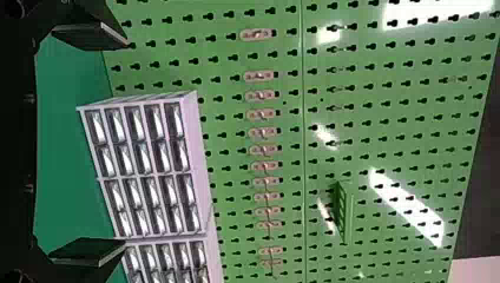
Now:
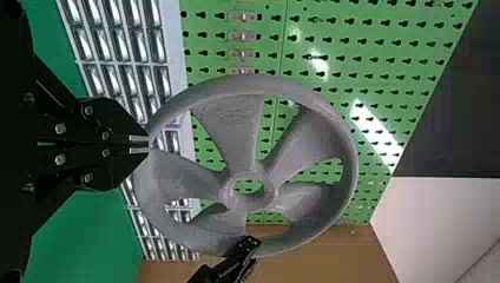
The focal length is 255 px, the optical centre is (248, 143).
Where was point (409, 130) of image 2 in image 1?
[458, 205]
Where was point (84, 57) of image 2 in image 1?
[105, 174]
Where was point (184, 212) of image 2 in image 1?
out of view
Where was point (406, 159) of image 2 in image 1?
[461, 237]
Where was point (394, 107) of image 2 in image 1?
[434, 183]
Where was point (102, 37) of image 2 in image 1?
[124, 153]
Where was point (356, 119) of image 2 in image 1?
[395, 200]
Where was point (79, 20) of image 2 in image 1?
[103, 140]
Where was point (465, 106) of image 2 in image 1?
out of view
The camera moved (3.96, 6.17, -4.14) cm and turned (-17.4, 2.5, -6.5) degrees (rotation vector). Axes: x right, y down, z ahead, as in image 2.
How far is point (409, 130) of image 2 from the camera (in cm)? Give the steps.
Same point in image 1: (458, 205)
Lens distortion: small
Without the rotation = (458, 205) rotated by (17.4, -2.5, 6.5) degrees = (429, 147)
Shift in x = 429 - 409 = 20 px
Pixels from centre = 429 - 248 = 181 px
Depth = (focal length × move right - pixels from centre × move ahead) / shift = (255 × 3.96 - 181 × (-4.14)) / 20 = (1009.8 - (-749.34)) / 20 = 1759.14 / 20 = 88.0 cm
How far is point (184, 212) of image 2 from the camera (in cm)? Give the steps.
Same point in image 1: out of view, so can't triangulate
Estimated depth ≈ 92.4 cm
